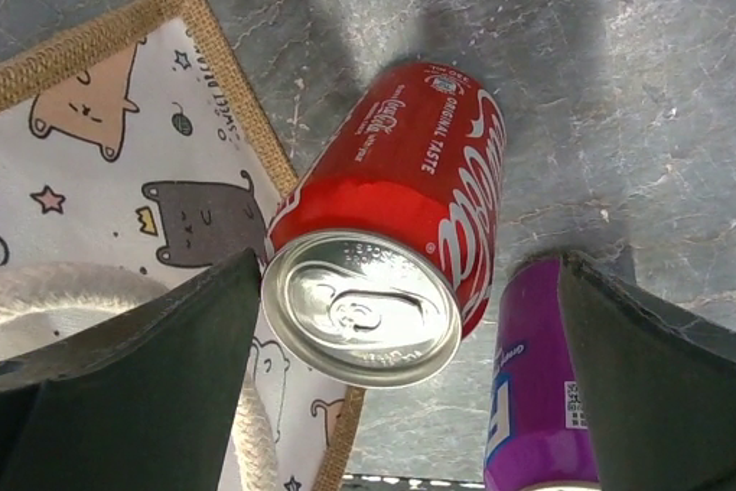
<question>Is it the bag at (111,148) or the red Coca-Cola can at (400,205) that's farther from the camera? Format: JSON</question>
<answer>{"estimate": "bag"}</answer>
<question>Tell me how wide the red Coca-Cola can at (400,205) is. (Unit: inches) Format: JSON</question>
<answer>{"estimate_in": 2.3}</answer>
